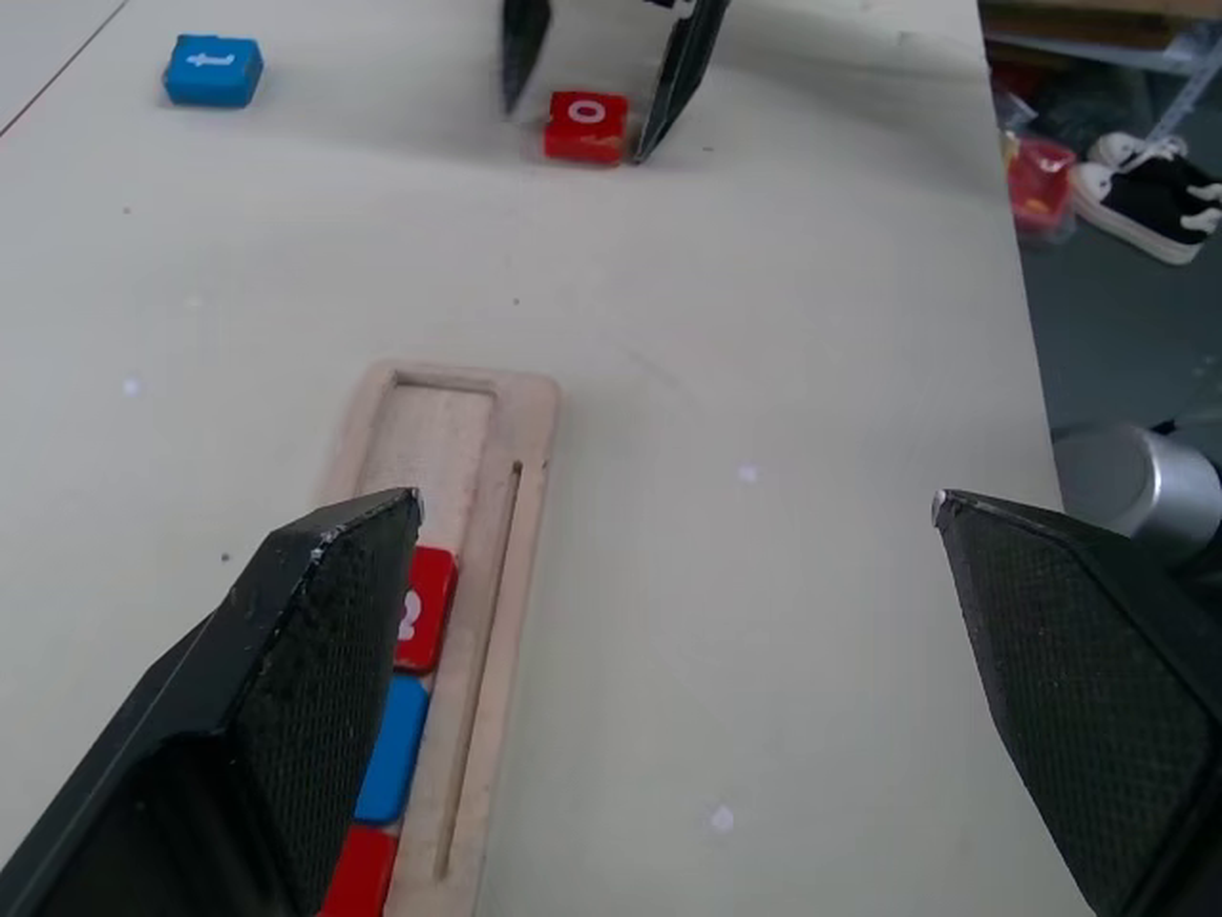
Edge to edge, the red block at [587, 125] spans 2.9 centimetres.
Measured from the camera, the wooden tray at [461, 434] is 22.1 centimetres away.
The estimated depth of the red block at [587, 125] from the camera is 28.6 centimetres.
